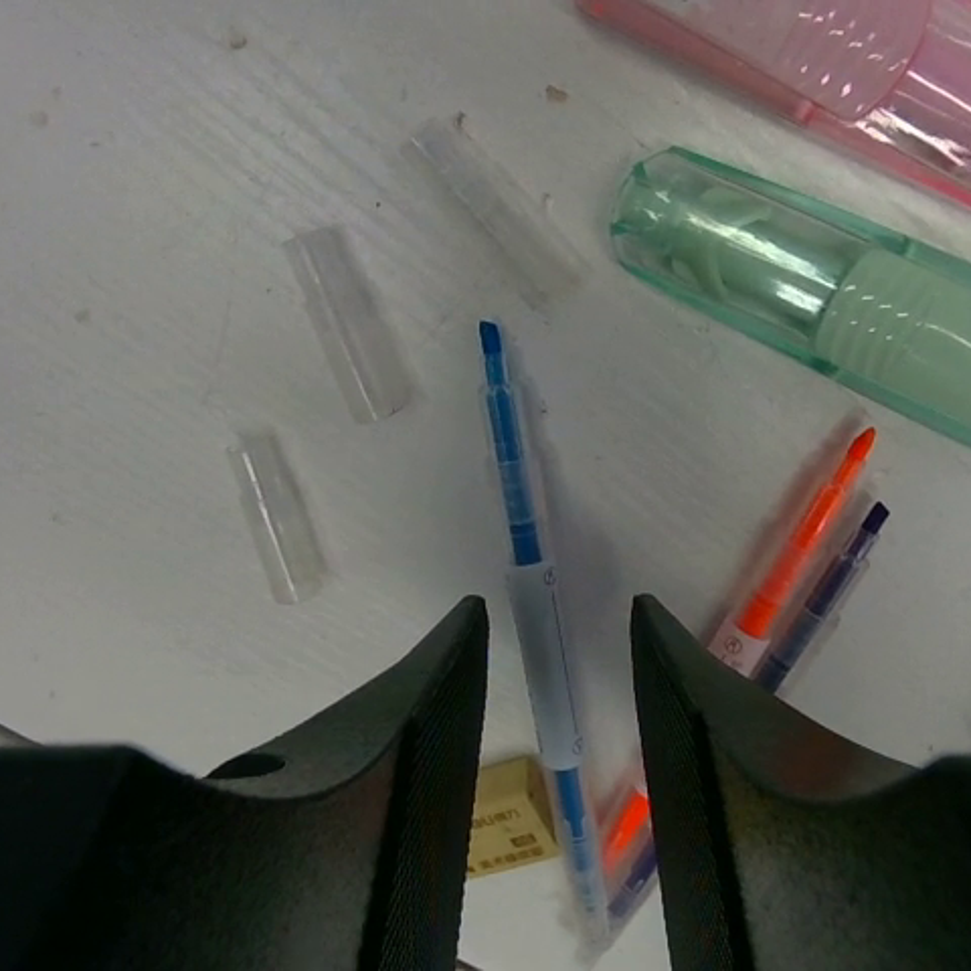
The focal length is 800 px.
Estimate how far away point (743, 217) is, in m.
0.120
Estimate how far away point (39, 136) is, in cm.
12.8
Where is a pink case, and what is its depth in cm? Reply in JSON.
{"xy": [874, 83], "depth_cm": 11.0}
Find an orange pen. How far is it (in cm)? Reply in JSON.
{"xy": [804, 535], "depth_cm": 15.1}
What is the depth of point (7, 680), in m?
0.180
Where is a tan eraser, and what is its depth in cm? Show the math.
Pixel: (512, 830)
Endpoints: (492, 763), (515, 868)
Apparent size = sqrt((515 - 492)^2 + (868 - 763)^2) = 107 px
Real size ≈ 2.5 cm
Depth = focal length * real size / apparent size = 800 * 2.5 / 107 = 18.7 cm
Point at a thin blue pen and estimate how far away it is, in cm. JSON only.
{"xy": [535, 549], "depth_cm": 15.4}
